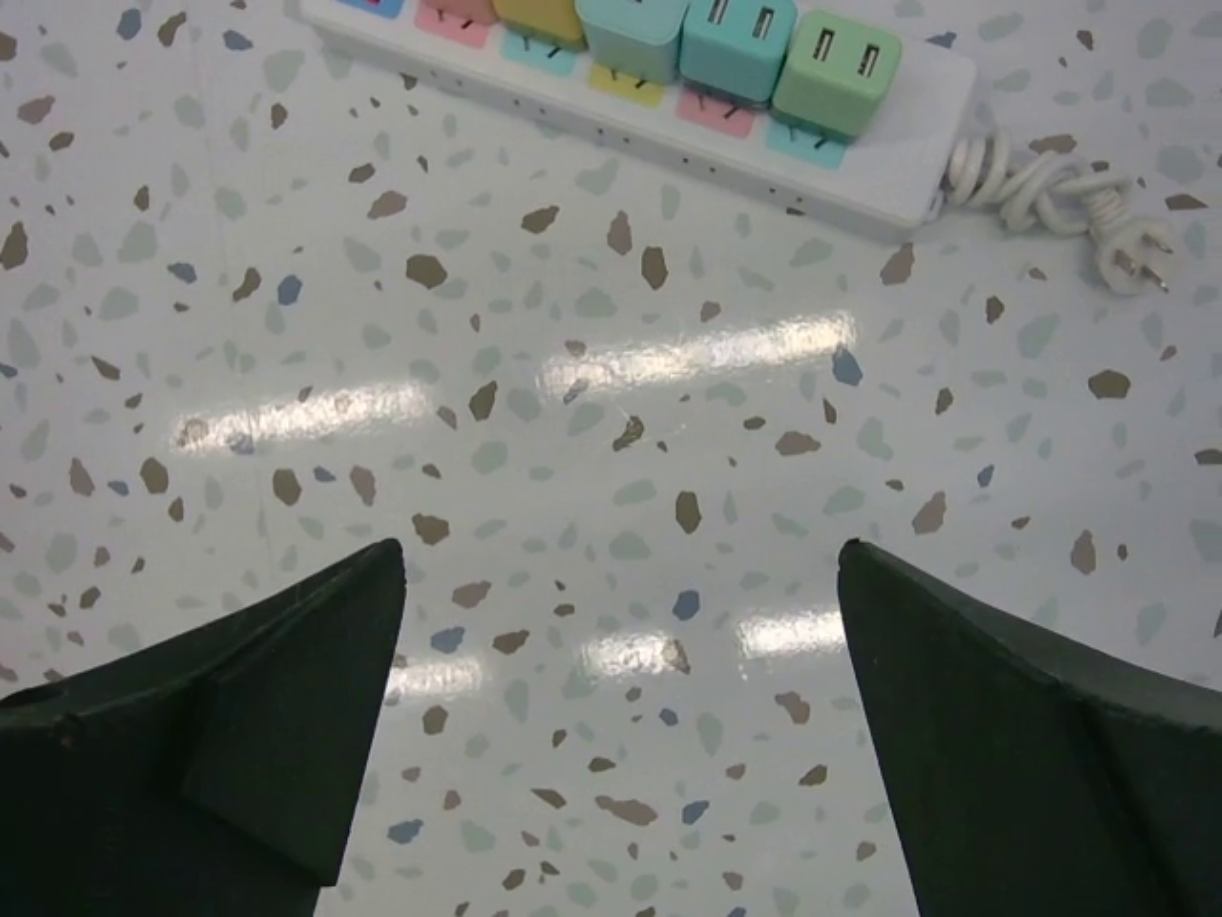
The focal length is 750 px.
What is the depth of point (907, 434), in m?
0.358
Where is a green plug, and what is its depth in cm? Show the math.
Position in the image: (842, 62)
Edges: (787, 60), (887, 93)
Apparent size = sqrt((887 - 787)^2 + (93 - 60)^2) = 105 px
Real size ≈ 4.0 cm
Distance = focal length * real size / apparent size = 750 * 4.0 / 105 = 28.6 cm
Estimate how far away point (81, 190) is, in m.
0.380
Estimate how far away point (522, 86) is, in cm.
33.5
